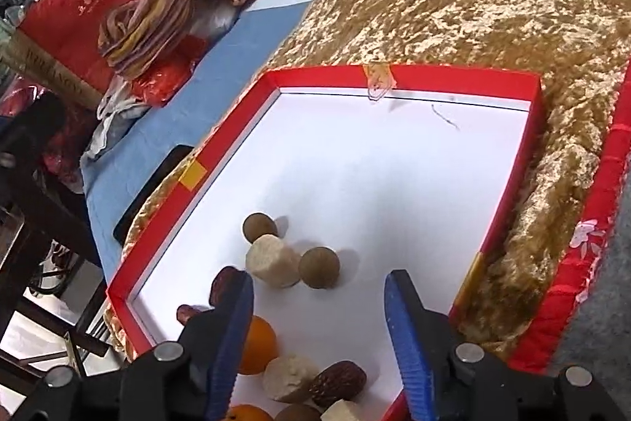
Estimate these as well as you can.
Prompt: How wide does the small round brown fruit located at x=319, y=265 measure, in inches?
Response: Roughly 0.9 in

Prompt: Find the distance between the small round brown fruit located at x=319, y=265 and the gold cloth located at x=568, y=21. Give it in inches.
Response: Roughly 9.4 in

Prompt: Say the depth of the gold cloth located at x=568, y=21. Give it in inches.
Response: Roughly 8.2 in

